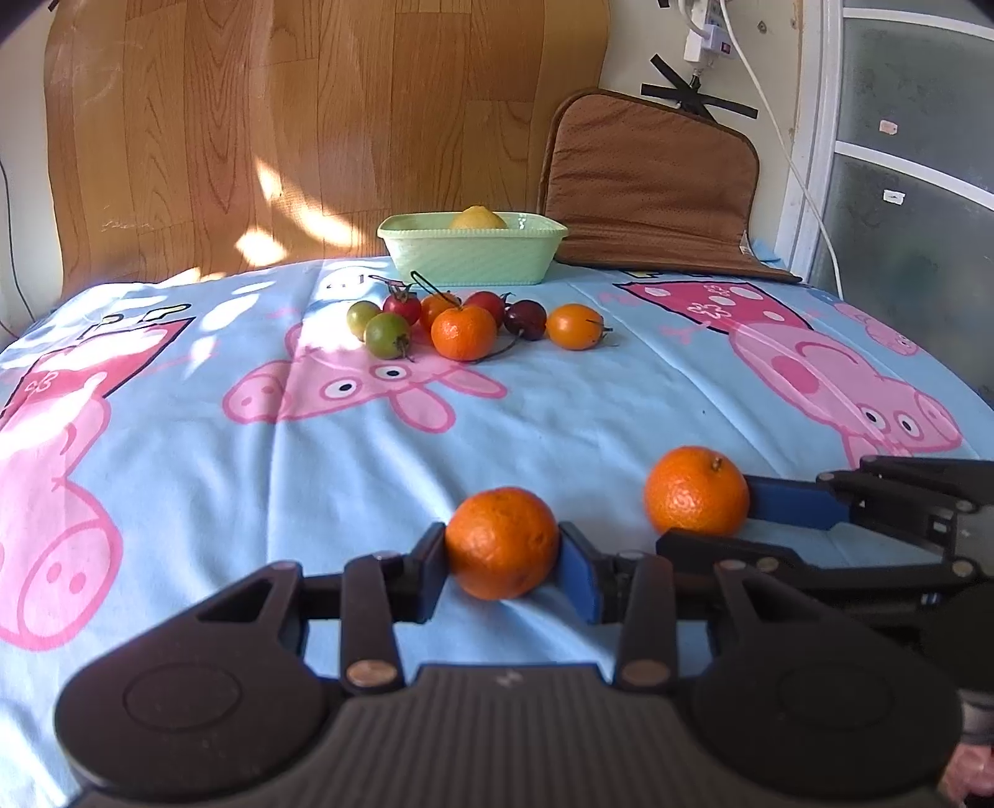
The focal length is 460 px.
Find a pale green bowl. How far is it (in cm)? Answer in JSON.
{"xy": [515, 257], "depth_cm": 38.3}
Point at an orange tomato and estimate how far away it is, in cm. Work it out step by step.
Location: (574, 326)
Endpoints: (557, 309), (593, 345)
Size in the image = √((593 - 557)² + (345 - 309)²) = 51 px
True size ≈ 3.3 cm
Distance = focal length × true size / size in the image = 460 × 3.3 / 51 = 29.8 cm
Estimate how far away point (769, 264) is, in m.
0.676
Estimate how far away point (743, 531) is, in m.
0.174
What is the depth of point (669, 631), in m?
0.068
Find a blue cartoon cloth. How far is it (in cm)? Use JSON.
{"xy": [202, 433], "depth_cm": 19.9}
